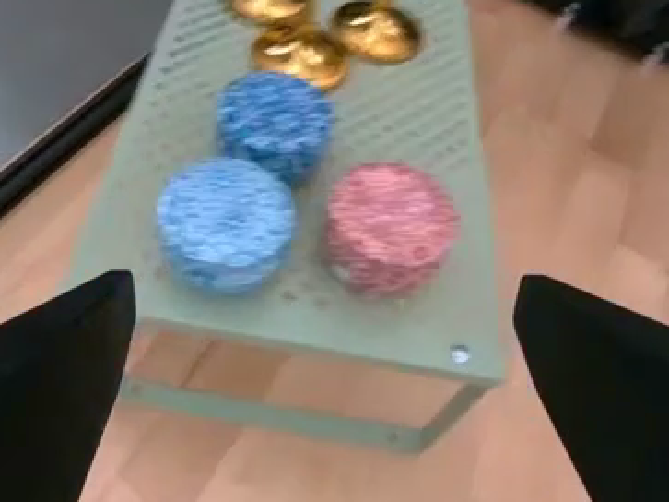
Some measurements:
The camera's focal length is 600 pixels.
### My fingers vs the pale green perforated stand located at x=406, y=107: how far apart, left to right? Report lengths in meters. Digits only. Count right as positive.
0.081

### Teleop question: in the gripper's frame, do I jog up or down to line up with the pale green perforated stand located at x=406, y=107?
down

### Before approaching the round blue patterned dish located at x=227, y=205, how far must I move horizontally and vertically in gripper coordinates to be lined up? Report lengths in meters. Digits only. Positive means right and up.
(-0.029, -0.045)

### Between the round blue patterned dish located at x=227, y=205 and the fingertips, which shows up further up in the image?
the round blue patterned dish located at x=227, y=205

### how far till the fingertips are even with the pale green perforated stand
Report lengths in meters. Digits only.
0.296

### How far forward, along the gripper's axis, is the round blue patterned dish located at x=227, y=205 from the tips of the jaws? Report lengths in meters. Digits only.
0.164

